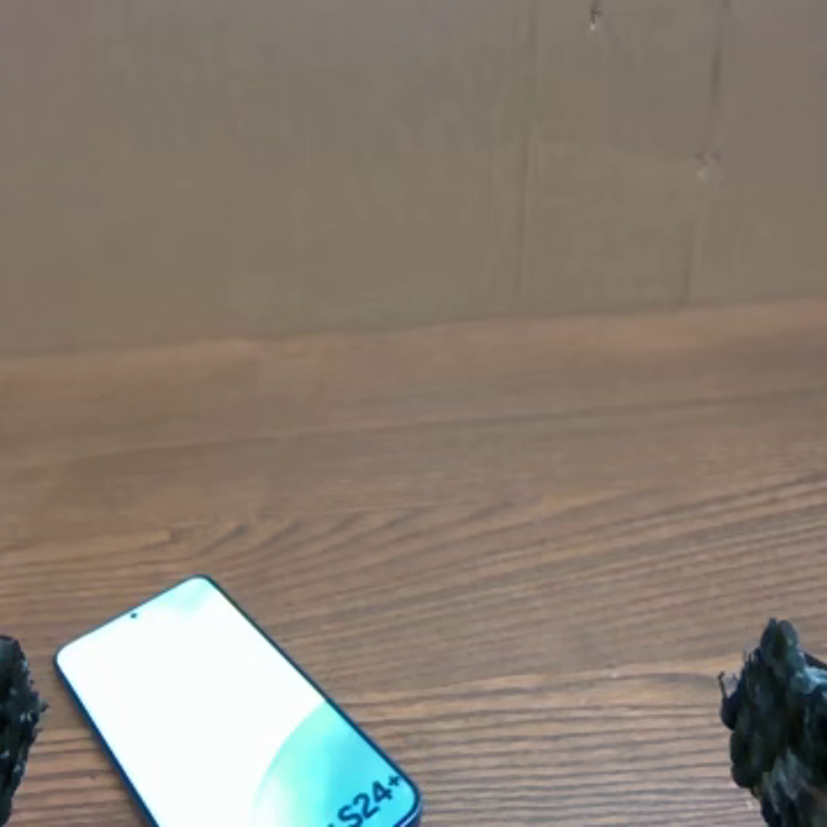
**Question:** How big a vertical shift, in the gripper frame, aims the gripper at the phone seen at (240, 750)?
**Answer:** Should be 15.5 centimetres down.

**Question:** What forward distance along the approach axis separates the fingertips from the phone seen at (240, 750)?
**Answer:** The phone seen at (240, 750): 11.7 centimetres.

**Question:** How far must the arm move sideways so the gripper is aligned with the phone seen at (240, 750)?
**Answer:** Approximately 5.6 centimetres left.

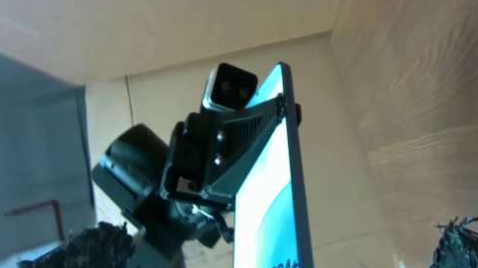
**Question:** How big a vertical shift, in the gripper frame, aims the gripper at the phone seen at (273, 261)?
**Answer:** Should be 6.1 centimetres down.

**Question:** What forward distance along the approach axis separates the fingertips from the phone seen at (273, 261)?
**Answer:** The phone seen at (273, 261): 4.7 centimetres.

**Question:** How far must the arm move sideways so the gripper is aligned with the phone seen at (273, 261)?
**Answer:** Approximately 0.6 centimetres left.

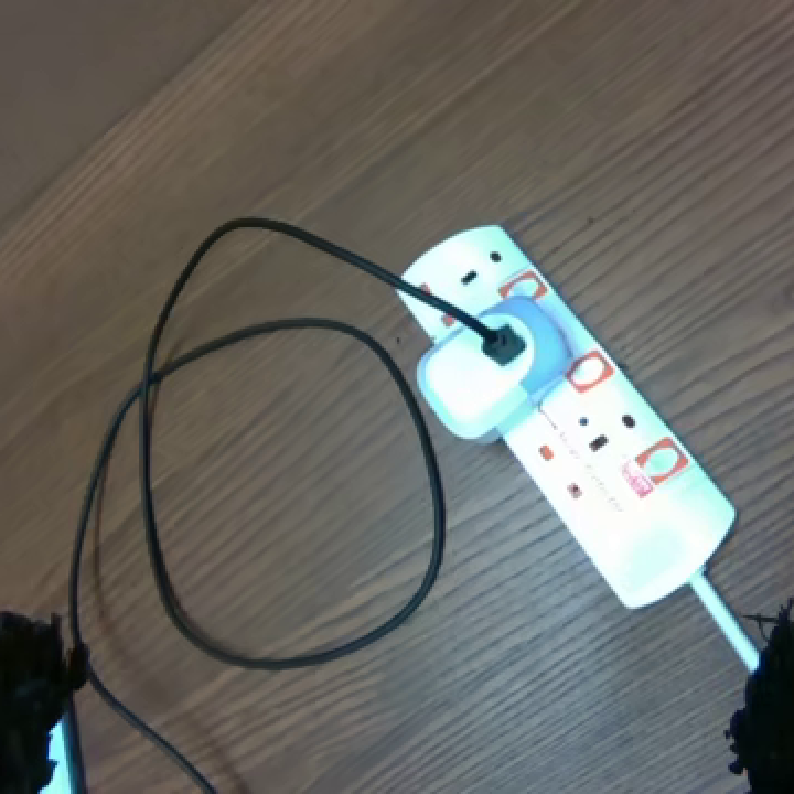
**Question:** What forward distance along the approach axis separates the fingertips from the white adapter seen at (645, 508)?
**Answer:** The white adapter seen at (645, 508): 20.2 centimetres.

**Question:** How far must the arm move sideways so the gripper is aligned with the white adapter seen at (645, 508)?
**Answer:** Approximately 10.3 centimetres right.

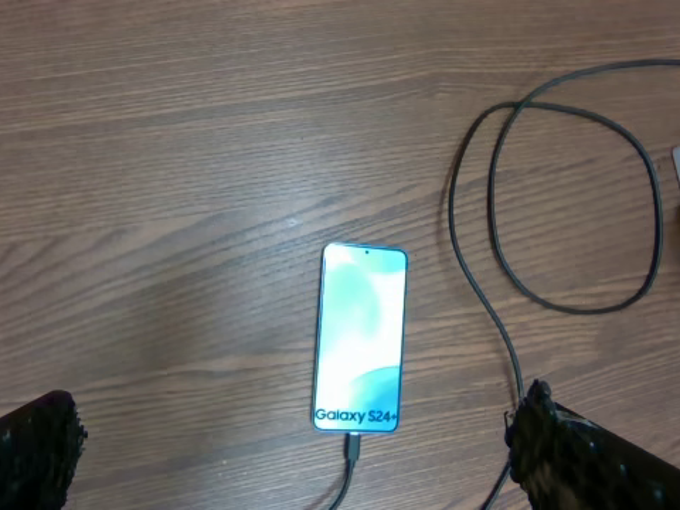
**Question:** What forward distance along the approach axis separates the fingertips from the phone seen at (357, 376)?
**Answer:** The phone seen at (357, 376): 23.6 centimetres.

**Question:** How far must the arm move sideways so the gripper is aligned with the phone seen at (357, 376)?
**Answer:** Approximately 4.5 centimetres right.

